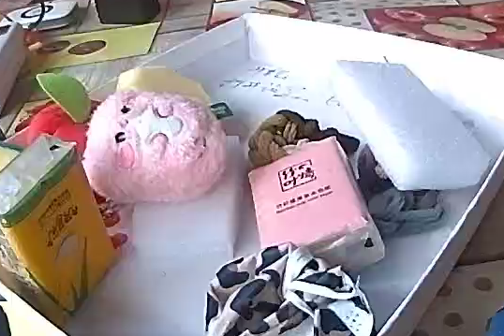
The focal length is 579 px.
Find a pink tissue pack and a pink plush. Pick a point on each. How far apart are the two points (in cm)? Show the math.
Pink tissue pack: pixel (311, 202), depth ≈ 26.0 cm
Pink plush: pixel (154, 147), depth ≈ 27.3 cm
Gap across the image ≈ 7.8 cm
Depth gap = 27.3 − 26.0 = 1.3 cm
Distance = √(gap across the image² + depth gap²) = √(7.8² + 1.3²) = 7.9 cm
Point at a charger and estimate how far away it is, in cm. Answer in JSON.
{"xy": [124, 0], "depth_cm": 61.7}
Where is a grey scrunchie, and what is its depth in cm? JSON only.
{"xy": [404, 208], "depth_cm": 28.4}
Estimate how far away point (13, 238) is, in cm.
22.2
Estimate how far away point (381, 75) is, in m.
0.310
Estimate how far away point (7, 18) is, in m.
0.659
